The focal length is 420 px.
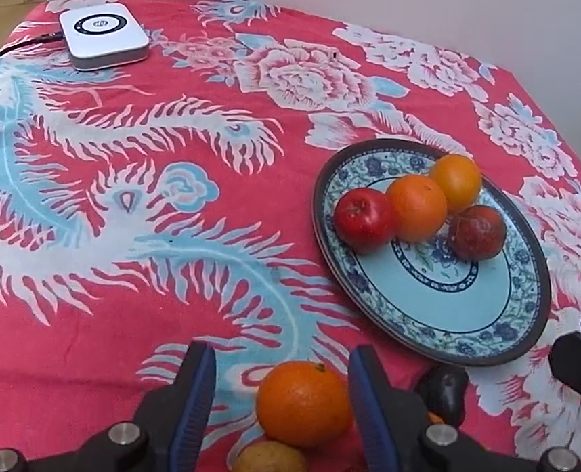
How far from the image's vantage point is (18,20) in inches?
53.27

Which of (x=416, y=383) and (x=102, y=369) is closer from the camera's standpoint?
(x=102, y=369)

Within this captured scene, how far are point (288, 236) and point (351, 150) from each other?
6.9 cm

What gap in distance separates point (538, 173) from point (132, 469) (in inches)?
14.57

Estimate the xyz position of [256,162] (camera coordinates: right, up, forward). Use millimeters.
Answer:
(-19, 42, 232)

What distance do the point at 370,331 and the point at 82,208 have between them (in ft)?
0.480

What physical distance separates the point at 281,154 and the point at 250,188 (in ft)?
0.117

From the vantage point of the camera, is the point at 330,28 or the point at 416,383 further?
the point at 330,28

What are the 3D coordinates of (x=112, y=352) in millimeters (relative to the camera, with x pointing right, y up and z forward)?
(-69, -45, 145)

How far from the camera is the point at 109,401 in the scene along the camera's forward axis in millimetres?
133

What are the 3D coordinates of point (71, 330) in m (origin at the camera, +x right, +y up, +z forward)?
(-0.087, -0.037, 0.146)

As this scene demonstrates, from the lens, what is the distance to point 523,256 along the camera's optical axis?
22.6 centimetres

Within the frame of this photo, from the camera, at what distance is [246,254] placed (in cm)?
18.9

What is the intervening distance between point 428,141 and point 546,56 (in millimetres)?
339

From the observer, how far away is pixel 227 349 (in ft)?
0.521

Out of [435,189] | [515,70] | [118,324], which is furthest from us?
[515,70]

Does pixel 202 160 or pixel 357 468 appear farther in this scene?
pixel 202 160

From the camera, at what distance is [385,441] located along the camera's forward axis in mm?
76

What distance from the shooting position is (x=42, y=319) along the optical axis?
5.71 inches

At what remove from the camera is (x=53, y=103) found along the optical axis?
0.224m

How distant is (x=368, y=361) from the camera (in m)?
0.107

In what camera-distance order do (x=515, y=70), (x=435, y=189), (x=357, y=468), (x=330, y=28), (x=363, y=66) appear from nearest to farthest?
(x=357, y=468)
(x=435, y=189)
(x=363, y=66)
(x=330, y=28)
(x=515, y=70)

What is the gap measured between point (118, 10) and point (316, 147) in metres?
0.211
